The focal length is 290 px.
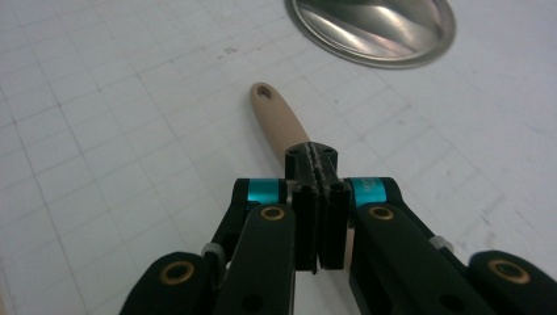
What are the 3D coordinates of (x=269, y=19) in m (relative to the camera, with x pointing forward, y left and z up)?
(0.224, 0.007, 0.109)

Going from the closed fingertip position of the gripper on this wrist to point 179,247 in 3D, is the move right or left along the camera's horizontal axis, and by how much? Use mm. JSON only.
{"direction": "left", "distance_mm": 57}

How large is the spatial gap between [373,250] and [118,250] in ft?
0.416

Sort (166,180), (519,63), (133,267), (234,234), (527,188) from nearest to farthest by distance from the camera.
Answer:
1. (234,234)
2. (133,267)
3. (166,180)
4. (527,188)
5. (519,63)

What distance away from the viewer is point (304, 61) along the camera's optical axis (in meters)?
0.206

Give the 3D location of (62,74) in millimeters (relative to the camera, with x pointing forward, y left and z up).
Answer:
(180, 137, 53)

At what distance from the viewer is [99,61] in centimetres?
18.8

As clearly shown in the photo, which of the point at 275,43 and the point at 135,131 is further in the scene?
the point at 275,43

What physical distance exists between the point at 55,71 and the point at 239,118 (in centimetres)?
12.2

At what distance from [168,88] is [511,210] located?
221 millimetres

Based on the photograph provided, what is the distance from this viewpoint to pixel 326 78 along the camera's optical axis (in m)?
0.201

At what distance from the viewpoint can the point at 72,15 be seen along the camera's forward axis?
0.206 metres

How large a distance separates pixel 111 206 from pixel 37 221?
34 mm

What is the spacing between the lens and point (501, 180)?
0.175 metres

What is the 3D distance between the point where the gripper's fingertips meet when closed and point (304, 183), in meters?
0.038

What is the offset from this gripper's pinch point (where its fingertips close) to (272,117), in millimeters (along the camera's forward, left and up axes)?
(58, 12, 30)

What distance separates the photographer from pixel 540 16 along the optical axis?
0.263m

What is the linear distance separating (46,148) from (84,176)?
0.096 feet

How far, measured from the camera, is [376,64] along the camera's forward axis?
0.208m

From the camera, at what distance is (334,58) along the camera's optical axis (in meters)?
0.210

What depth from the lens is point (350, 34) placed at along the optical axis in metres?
0.217

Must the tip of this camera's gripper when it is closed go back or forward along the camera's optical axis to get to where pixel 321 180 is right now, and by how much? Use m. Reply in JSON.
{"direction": "back", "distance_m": 0.036}

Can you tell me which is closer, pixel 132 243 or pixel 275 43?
pixel 132 243

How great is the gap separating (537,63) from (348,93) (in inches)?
6.70

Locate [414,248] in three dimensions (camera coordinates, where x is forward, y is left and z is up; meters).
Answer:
(0.054, -0.026, -0.017)

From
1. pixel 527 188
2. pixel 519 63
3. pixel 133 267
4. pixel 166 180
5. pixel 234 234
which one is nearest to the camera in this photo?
pixel 234 234

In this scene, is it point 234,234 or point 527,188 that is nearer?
point 234,234
